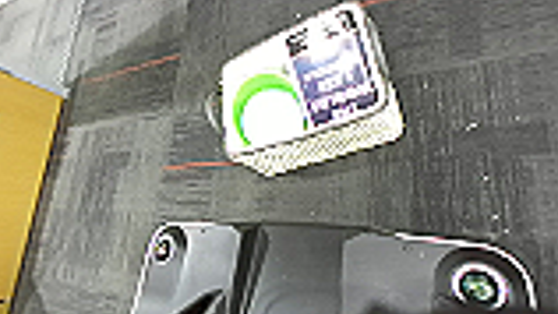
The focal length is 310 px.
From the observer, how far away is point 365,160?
2.508 ft

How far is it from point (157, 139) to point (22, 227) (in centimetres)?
78.6

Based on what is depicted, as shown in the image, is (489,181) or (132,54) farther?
(132,54)

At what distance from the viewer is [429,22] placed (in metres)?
0.778

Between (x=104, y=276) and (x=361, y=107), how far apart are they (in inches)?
40.83

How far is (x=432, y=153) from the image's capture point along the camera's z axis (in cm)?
69.7

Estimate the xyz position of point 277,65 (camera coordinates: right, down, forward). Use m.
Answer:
(-0.005, -0.253, 0.851)

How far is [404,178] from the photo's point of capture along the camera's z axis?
71.2 cm

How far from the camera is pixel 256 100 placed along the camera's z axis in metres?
0.766

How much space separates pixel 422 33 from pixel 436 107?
206 millimetres

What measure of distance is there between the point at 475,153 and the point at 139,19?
1.419 m

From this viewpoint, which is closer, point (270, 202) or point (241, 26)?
point (270, 202)

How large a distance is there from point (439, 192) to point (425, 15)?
0.453 m

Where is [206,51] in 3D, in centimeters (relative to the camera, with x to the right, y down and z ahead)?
(-26.5, -38.9, 113.0)

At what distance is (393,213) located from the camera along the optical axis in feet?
2.307

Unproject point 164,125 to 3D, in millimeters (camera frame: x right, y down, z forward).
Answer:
(-422, -117, 1134)

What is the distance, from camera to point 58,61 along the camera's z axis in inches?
64.78

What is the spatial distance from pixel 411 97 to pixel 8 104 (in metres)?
1.578

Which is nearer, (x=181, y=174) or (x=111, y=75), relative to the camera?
(x=181, y=174)

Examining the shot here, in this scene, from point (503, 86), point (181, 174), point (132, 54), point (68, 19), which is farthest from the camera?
point (68, 19)

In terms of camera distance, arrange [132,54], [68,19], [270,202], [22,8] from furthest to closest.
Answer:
[22,8]
[68,19]
[132,54]
[270,202]

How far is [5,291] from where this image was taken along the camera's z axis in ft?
4.131

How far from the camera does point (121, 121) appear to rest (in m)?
1.256
